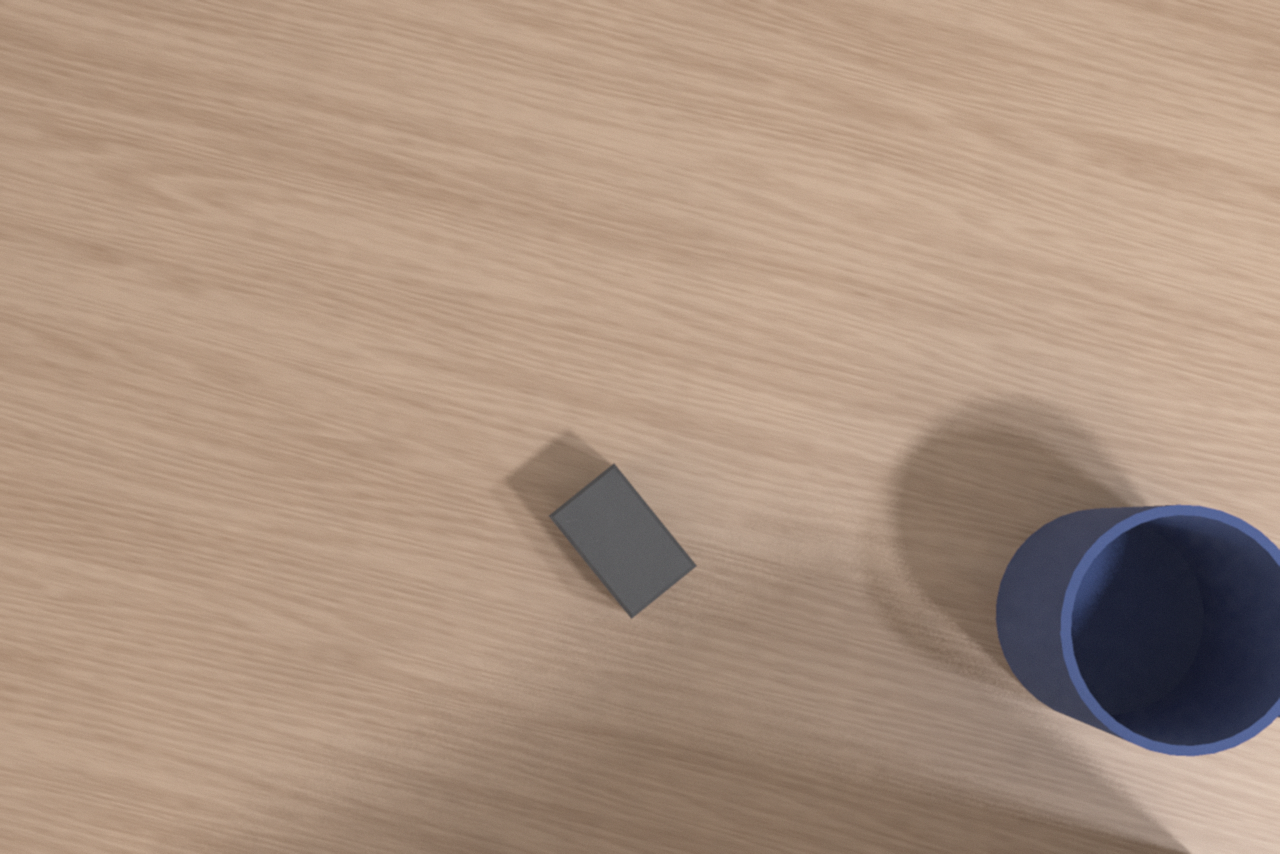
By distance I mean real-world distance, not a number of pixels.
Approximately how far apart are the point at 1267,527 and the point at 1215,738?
115 millimetres

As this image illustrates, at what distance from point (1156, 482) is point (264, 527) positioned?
30.3 centimetres

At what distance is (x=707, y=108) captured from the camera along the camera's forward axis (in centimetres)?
61.1

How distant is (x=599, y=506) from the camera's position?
571mm

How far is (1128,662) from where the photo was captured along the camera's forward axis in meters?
0.598

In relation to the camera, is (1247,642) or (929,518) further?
(929,518)

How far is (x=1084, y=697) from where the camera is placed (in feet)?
1.679

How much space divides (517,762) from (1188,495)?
24.5 cm

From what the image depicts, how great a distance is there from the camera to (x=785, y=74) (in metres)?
0.612

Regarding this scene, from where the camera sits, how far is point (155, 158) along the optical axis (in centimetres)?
60.9

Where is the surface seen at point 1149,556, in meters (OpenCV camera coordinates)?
(0.172, 0.044, 0.600)

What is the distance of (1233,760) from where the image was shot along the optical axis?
23.63 inches

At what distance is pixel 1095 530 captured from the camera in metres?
0.529

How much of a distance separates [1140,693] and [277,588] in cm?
29.3

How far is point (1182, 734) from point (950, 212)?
0.191m

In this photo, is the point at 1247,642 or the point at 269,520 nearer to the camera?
the point at 1247,642

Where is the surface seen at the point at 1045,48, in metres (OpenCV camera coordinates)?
(0.140, -0.131, 0.614)

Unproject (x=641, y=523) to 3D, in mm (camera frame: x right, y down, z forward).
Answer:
(0, 31, 570)

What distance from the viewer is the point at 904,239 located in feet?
2.000

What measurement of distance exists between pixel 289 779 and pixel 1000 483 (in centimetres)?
26.0
